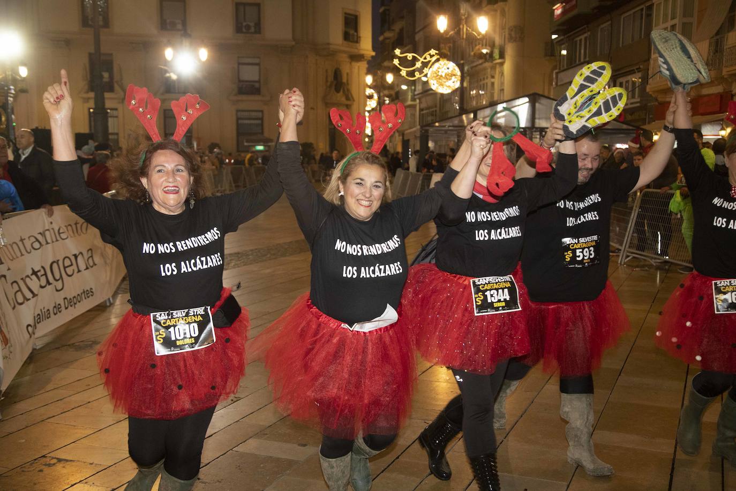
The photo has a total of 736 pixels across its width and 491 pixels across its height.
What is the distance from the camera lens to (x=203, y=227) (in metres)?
3.52

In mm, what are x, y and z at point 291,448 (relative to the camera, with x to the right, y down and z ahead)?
(-497, 1321, 4668)

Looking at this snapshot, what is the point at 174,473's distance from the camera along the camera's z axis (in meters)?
3.35

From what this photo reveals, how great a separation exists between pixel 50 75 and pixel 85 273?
39.8 meters

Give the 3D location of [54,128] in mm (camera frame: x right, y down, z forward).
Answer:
(-1349, -502, 3086)

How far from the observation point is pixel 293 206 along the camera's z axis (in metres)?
3.51

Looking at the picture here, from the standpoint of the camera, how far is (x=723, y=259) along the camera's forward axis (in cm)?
436

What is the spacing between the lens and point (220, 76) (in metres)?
45.0

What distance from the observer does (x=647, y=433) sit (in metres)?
4.92

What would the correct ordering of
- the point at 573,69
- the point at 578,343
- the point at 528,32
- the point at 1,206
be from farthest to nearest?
the point at 528,32
the point at 573,69
the point at 1,206
the point at 578,343

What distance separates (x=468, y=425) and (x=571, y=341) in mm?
916

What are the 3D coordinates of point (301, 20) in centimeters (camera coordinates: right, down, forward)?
(-423, -1436, 4578)

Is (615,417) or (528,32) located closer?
(615,417)

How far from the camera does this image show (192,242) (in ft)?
11.3

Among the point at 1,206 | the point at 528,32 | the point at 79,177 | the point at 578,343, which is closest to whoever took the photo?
the point at 79,177

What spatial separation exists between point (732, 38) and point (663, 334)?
19002 mm

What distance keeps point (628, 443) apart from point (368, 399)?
2.20 meters

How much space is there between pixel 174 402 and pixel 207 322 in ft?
1.30

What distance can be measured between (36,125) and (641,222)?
39186 mm

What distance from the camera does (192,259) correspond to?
135 inches

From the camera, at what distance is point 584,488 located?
4.09m

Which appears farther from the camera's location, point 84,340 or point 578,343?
point 84,340

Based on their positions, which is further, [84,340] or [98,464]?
[84,340]
